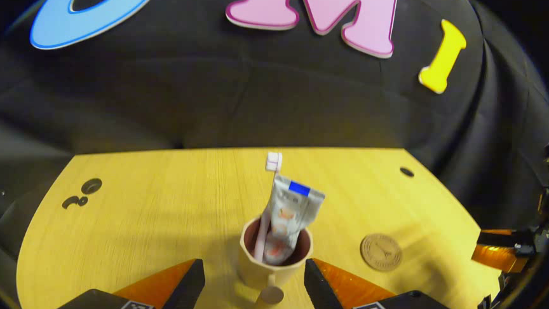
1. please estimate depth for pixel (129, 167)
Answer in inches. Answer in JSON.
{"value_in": 14.9}
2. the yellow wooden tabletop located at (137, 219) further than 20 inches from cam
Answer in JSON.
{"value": false}
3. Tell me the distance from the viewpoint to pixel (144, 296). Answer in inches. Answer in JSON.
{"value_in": 2.5}
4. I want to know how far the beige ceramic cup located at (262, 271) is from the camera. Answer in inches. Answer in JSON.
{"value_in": 6.4}
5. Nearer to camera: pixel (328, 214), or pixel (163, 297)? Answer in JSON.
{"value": "pixel (163, 297)"}
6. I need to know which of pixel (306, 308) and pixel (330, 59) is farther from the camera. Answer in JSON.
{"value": "pixel (330, 59)"}
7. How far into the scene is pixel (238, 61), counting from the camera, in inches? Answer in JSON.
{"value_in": 12.4}
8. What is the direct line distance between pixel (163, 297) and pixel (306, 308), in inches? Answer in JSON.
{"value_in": 8.2}
